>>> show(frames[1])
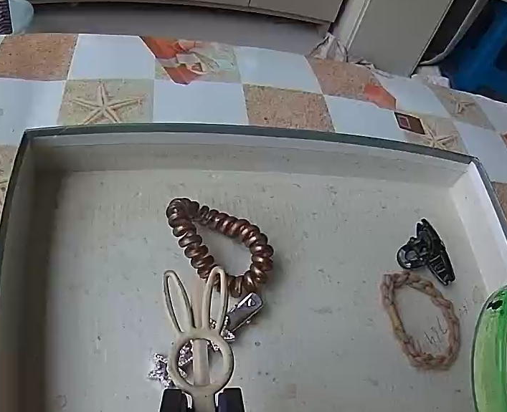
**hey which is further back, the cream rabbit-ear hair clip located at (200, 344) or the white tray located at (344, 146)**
the white tray

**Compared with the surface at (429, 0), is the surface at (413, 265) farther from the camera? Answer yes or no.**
no

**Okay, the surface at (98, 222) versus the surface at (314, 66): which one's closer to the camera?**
the surface at (98, 222)

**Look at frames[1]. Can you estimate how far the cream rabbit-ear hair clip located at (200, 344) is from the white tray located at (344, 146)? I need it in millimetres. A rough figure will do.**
172 millimetres

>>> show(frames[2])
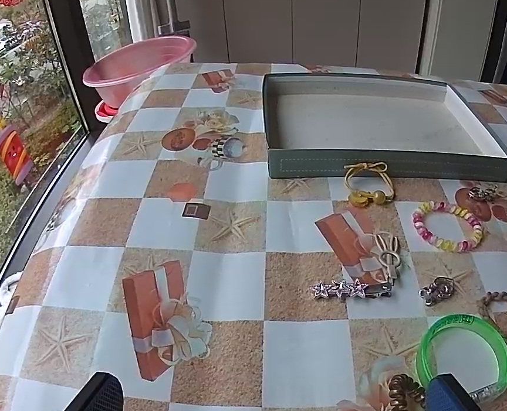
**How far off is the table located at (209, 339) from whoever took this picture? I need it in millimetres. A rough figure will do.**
243 millimetres

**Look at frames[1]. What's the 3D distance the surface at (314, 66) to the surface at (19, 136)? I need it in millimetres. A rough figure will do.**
236 millimetres

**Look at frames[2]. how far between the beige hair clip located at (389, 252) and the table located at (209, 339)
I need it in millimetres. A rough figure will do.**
163 millimetres

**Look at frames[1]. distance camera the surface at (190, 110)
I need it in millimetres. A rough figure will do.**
290 millimetres

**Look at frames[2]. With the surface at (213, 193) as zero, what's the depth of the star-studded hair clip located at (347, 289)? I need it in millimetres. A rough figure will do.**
-95 millimetres

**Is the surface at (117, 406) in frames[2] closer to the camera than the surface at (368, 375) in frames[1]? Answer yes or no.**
yes

